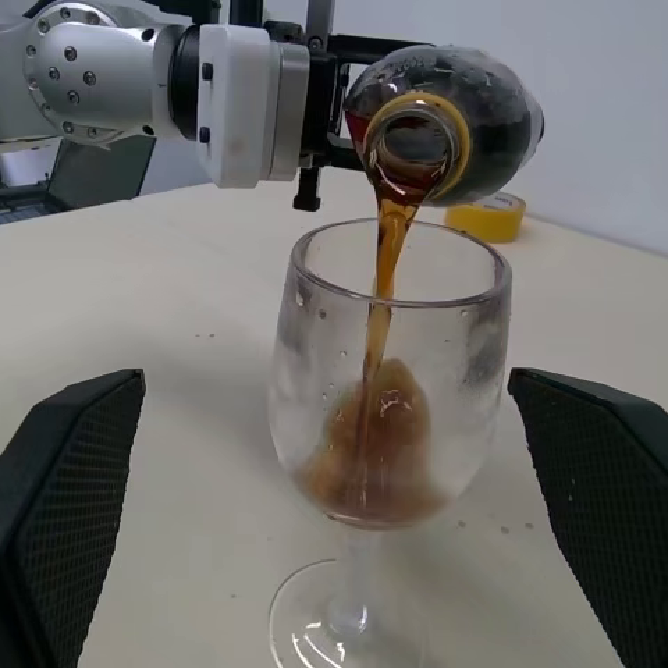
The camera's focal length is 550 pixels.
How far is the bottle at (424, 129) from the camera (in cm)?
15.1
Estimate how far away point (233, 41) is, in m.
0.183
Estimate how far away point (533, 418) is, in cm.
9.7
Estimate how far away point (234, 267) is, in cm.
54.2
